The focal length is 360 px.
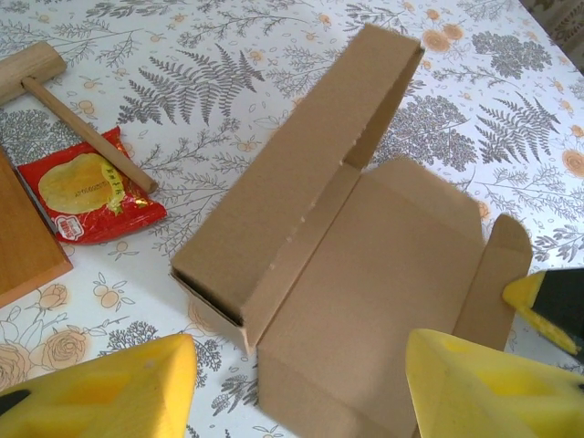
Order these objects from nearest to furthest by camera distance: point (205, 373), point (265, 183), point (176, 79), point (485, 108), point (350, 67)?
point (265, 183) < point (350, 67) < point (205, 373) < point (176, 79) < point (485, 108)

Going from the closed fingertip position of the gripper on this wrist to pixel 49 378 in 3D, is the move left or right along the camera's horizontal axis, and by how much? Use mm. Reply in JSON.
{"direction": "left", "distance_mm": 50}

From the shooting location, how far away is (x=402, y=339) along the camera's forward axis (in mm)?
300

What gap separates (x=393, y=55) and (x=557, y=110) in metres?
0.393

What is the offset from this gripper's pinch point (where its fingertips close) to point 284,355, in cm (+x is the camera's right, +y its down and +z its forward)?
(-1.0, 7.2, 18.4)

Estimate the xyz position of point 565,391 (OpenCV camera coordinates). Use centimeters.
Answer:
(4.7, 3.0, 6.1)

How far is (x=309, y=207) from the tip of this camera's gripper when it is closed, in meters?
0.085

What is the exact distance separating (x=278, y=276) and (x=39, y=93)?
0.846 ft

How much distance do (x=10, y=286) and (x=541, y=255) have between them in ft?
1.551

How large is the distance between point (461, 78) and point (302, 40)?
21.2 centimetres

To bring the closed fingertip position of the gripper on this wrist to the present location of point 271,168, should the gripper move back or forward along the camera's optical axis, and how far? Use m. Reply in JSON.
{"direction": "forward", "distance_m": 0.084}

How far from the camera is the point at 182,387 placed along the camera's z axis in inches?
3.35

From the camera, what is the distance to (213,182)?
32.5cm

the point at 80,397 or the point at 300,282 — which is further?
the point at 300,282

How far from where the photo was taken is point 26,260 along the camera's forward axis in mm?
249

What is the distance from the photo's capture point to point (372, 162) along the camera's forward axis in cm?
37.3

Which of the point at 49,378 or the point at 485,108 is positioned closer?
the point at 49,378

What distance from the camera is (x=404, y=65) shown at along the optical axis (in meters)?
0.213

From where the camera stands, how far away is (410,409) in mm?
277

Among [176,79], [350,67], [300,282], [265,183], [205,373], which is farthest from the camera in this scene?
[176,79]

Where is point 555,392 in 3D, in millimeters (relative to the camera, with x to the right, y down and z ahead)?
(45, 30, 61)

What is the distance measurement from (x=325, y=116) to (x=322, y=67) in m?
0.249

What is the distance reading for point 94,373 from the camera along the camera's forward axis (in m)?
0.072

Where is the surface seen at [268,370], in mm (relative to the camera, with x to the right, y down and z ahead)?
(-20, 115, 270)

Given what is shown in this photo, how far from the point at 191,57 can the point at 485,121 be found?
0.355 metres

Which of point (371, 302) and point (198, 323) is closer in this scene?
point (198, 323)

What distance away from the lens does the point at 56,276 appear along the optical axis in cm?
26.3
